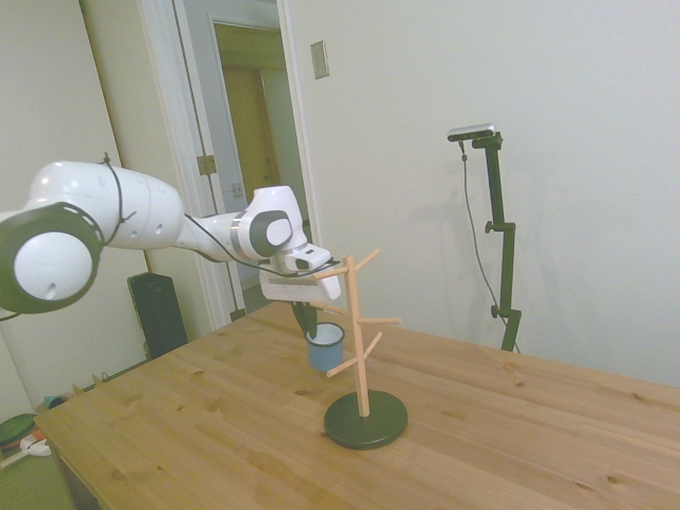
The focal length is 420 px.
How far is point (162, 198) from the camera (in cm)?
56.9
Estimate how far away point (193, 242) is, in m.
0.769
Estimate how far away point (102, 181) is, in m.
0.509
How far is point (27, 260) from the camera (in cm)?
39.3
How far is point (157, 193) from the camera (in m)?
0.565
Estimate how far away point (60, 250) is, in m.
0.413
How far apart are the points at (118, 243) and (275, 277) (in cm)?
40.5
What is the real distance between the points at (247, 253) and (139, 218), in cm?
24.6
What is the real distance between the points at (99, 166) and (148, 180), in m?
0.061
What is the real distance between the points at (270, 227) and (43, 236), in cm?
39.3
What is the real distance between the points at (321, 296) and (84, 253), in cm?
49.0
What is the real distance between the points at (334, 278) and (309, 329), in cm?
14.9
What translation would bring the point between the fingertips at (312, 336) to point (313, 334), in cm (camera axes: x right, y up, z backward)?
0.3, 0.7, 1.1
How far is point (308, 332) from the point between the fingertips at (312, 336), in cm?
2.1
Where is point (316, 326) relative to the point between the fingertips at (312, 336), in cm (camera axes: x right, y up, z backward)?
0.8, 2.3, 0.8
